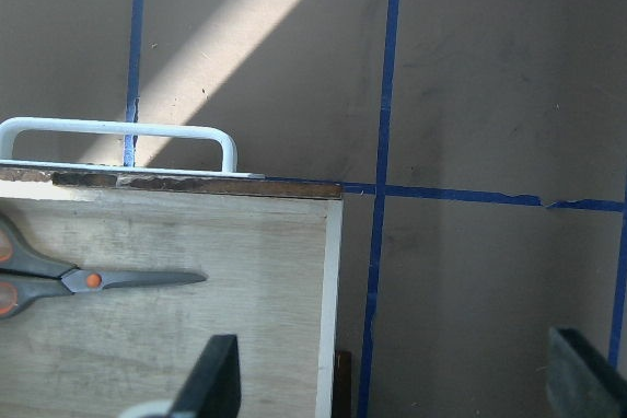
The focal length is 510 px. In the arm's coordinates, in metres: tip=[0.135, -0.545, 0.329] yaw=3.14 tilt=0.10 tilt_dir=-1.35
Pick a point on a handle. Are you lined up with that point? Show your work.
Handle: at (13, 127)
Going straight down, the gripper lands at: (374, 219)
Error right in the picture ≈ -0.260 m
Error up in the picture ≈ 0.085 m
Picture right, in the arm's axes = (cos(yaw), sin(yaw)) = (cos(3.14), sin(3.14)) = (-1.000, 0.002)
Picture up, in the arm's axes = (-sin(yaw), cos(yaw)) = (-0.002, -1.000)
Move = error right × picture right + error up × picture up = -0.260 × (-1.000, 0.002) + 0.085 × (-0.002, -1.000) = (0.260, -0.086) m
Target = tip + move = (0.135, -0.545) + (0.260, -0.086) = (0.395, -0.631) m
Distance to move = √(0.260² + (-0.086)²) = 0.274 m
Lined up (within 0.02 m)? 0.274 ≥ 0.02, so no
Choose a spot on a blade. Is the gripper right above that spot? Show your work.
Blade: at (79, 280)
Going straight down, the gripper lands at: (374, 219)
Error right in the picture ≈ -0.219 m
Error up in the picture ≈ -0.028 m
Picture right, in the arm's axes = (cos(yaw), sin(yaw)) = (cos(3.14), sin(3.14)) = (-1.000, 0.002)
Picture up, in the arm's axes = (-sin(yaw), cos(yaw)) = (-0.002, -1.000)
Move = error right × picture right + error up × picture up = -0.219 × (-1.000, 0.002) + (-0.028) × (-0.002, -1.000) = (0.219, 0.028) m
Target = tip + move = (0.135, -0.545) + (0.219, 0.028) = (0.354, -0.517) m
Distance to move = √(0.219² + 0.028²) = 0.221 m
Lined up (within 0.02 m)? 0.221 ≥ 0.02, so no
